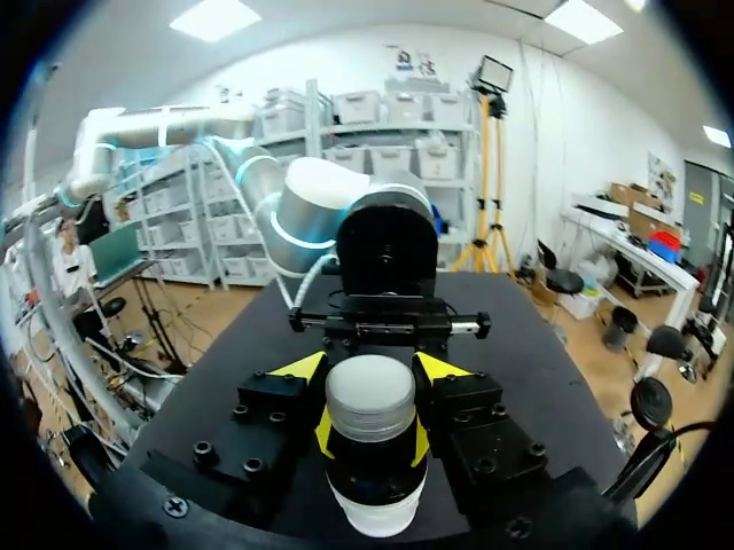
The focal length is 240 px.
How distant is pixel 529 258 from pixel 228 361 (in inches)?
104.64

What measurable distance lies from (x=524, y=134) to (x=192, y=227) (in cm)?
340.5

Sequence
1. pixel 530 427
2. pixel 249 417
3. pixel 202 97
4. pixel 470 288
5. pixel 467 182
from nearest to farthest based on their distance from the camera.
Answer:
pixel 249 417 → pixel 530 427 → pixel 470 288 → pixel 467 182 → pixel 202 97

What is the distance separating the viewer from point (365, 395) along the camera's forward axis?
0.088m

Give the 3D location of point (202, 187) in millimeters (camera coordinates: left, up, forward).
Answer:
(1596, 780, 1767)

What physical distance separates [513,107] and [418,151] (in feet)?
4.131

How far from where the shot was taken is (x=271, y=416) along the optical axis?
64 millimetres

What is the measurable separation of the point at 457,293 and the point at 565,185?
240.3cm

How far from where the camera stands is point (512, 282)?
57.3cm

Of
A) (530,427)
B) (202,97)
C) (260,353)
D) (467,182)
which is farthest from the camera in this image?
(202,97)

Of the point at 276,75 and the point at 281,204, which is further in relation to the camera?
the point at 276,75

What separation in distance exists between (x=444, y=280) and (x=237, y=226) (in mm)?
1859

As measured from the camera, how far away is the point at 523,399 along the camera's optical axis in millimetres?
252

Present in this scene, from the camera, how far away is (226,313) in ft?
5.719

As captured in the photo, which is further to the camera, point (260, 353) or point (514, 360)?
point (260, 353)

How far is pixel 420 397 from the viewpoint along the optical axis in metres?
0.091

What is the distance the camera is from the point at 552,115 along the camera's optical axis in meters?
1.530

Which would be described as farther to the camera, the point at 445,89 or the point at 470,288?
the point at 445,89

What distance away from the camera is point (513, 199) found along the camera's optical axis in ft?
6.457

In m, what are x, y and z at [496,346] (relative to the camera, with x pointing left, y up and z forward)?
(-0.214, -0.132, 0.364)

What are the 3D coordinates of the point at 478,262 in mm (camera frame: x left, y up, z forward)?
(-799, 54, 1689)

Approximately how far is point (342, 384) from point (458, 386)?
0.047m

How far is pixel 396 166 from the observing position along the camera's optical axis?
60.01 inches
